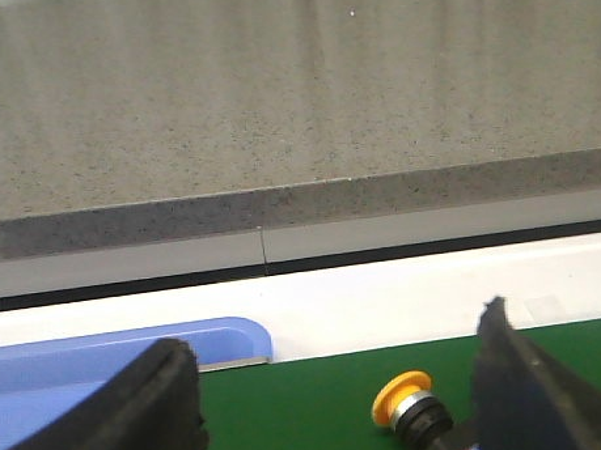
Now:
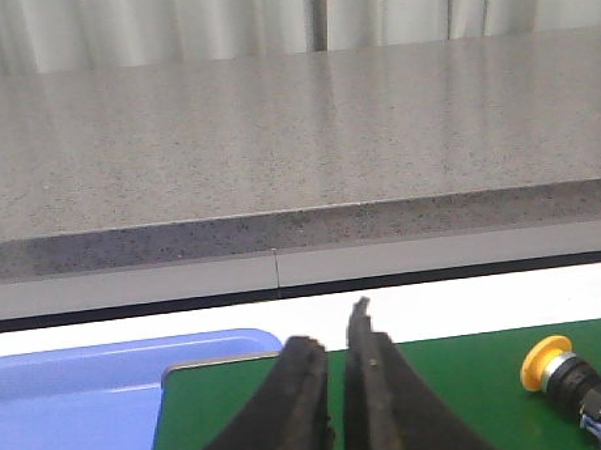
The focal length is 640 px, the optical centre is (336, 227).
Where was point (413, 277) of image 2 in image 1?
[409, 250]
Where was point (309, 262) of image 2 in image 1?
[297, 237]
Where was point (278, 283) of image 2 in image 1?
[265, 258]
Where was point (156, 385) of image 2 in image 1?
hidden
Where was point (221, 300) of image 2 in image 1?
[205, 277]
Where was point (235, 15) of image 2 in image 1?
out of view
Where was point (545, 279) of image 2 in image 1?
[545, 251]
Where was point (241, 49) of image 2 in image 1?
out of view
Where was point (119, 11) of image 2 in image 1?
out of view
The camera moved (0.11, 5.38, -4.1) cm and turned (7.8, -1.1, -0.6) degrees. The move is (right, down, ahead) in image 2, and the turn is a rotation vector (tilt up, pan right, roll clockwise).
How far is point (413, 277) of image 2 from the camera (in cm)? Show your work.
Match in image 1: (409, 250)
Lens distortion: small
Without the rotation = (409, 250) rotated by (-7.8, 1.1, 0.6) degrees = (422, 339)
Parallax in y = 339 − 277 = 62 px
Pixels from centre = 339 − 227 = 112 px
Depth = (focal length × move down − pixels from centre × move ahead) / parallax = (640 × 5.38 − 112 × (-4.1)) / 62 = (3443.2 − (-459.2)) / 62 = 3902.4 / 62 = 62.9 cm
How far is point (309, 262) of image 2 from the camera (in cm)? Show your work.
Match in image 1: (297, 237)
Lens distortion: small
Without the rotation = (297, 237) rotated by (-7.8, 1.1, 0.6) degrees = (308, 324)
Parallax in y = 324 − 262 = 62 px
Pixels from centre = 324 − 227 = 97 px
Depth = (focal length × move down − pixels from centre × move ahead) / parallax = (640 × 5.38 − 97 × (-4.1)) / 62 = (3443.2 − (-397.7)) / 62 = 3840.9 / 62 = 62.0 cm
